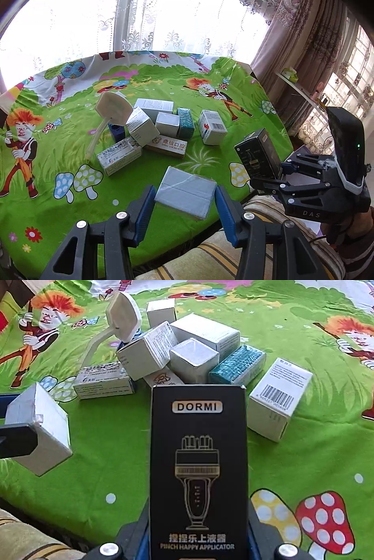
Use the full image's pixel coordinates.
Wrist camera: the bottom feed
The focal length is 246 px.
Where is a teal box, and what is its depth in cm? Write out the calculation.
Pixel: (238, 365)
Opposite edges: (227, 356), (250, 382)
Size in pixels = sqrt((250 - 227)**2 + (382 - 356)**2) = 35 px
Real size ~ 3.6 cm
Distance from the camera = focal length * real size / size in pixels = 246 * 3.6 / 35 = 25.3 cm
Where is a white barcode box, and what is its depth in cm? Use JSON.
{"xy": [280, 397], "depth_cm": 19.8}
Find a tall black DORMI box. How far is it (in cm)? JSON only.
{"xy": [199, 483], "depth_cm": 9.1}
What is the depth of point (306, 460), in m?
0.208
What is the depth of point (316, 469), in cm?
20.2
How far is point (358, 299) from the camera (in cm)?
37.8
